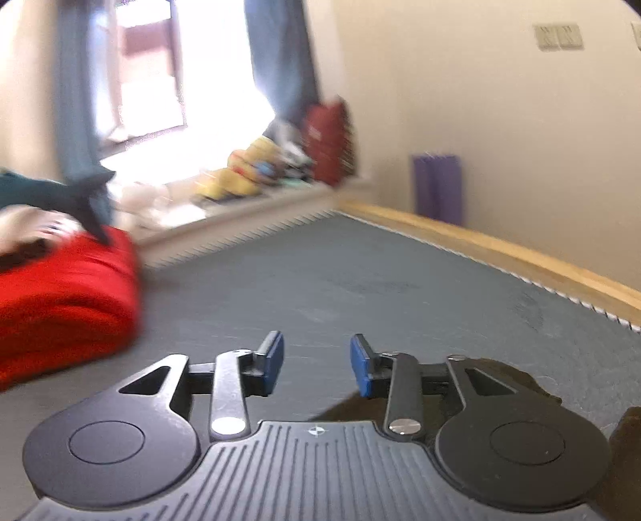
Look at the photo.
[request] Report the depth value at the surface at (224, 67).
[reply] 61.3 inches
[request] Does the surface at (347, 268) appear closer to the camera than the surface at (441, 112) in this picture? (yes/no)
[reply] yes
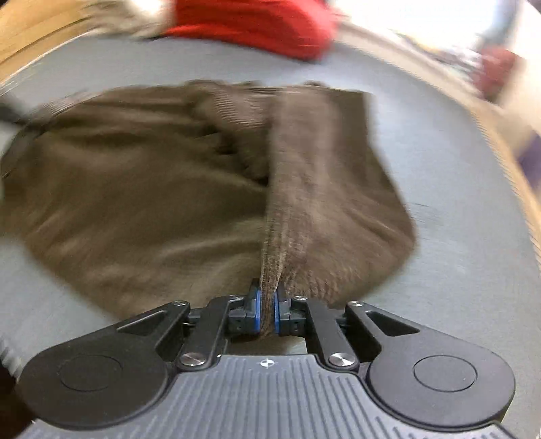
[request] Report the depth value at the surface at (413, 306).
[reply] 10.8 inches
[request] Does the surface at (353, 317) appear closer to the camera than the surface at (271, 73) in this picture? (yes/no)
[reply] yes
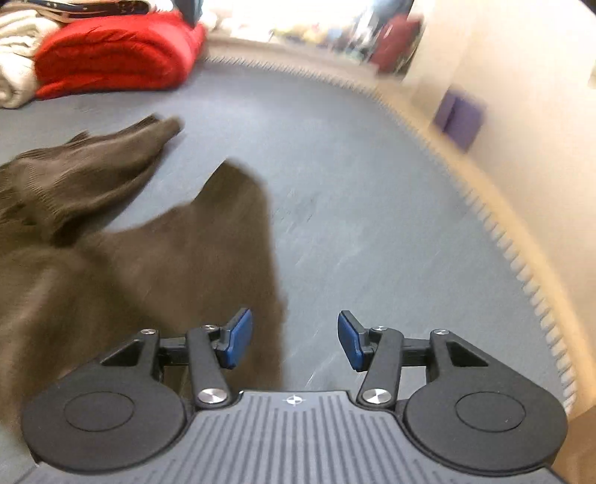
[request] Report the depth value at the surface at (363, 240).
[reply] 14.7 inches
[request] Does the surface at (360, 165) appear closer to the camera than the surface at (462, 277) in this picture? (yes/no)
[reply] no
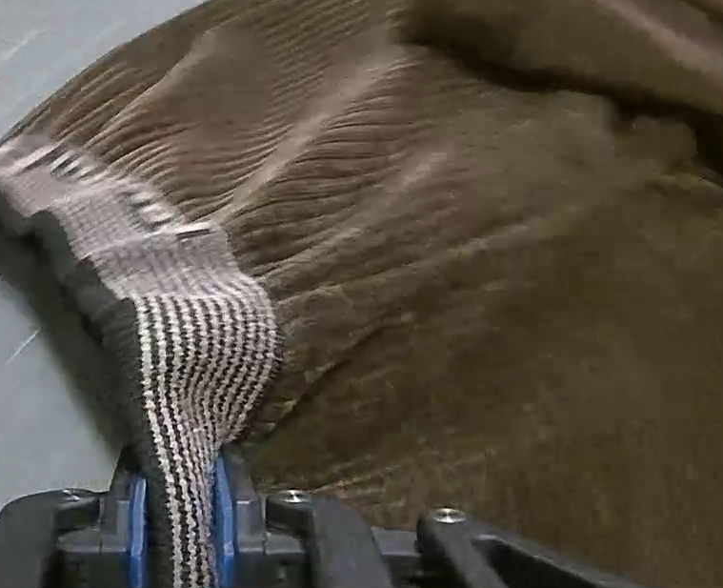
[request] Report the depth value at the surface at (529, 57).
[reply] 12.3 inches
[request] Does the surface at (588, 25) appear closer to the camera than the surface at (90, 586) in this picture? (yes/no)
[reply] no
